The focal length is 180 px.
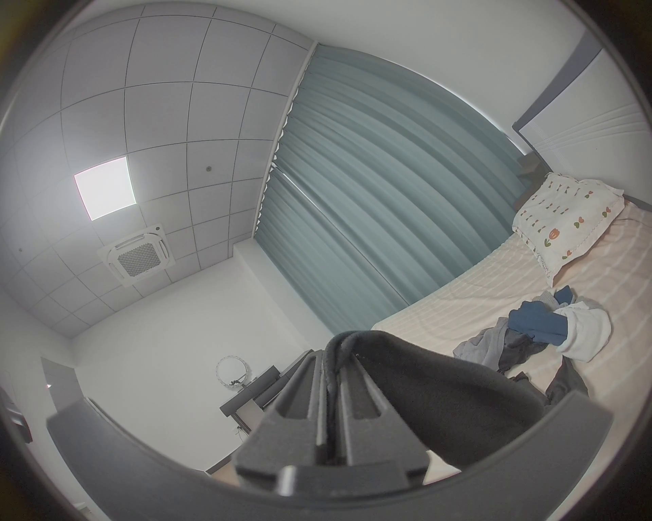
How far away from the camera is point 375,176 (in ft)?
4.950

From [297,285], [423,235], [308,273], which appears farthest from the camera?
[297,285]

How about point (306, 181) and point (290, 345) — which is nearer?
point (306, 181)

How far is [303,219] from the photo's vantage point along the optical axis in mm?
2331

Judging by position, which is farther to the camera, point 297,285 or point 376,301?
point 297,285

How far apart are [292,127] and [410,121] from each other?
1.408 metres

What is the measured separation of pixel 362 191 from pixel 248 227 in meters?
2.334

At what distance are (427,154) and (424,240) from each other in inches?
29.08

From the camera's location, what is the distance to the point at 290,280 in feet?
10.375

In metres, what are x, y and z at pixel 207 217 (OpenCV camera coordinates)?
(-1.728, -0.638, 2.227)

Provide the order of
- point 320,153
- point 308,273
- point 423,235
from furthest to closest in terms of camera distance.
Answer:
point 308,273
point 320,153
point 423,235

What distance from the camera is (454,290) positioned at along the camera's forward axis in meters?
0.976

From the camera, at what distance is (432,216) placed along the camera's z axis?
1.334m

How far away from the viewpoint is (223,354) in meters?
2.418

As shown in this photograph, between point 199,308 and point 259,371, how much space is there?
1.525m

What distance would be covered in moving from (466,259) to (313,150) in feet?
6.278

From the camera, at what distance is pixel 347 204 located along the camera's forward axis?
5.975ft

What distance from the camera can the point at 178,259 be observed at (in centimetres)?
234.2

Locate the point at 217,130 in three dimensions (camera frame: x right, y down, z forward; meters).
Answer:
(-1.147, -1.382, 1.398)

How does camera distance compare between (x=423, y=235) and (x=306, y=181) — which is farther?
(x=306, y=181)

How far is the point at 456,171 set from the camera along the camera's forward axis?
1071 millimetres

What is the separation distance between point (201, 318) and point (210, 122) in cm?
288.1

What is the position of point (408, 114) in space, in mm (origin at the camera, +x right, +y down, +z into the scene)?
(673, -1200, 1093)
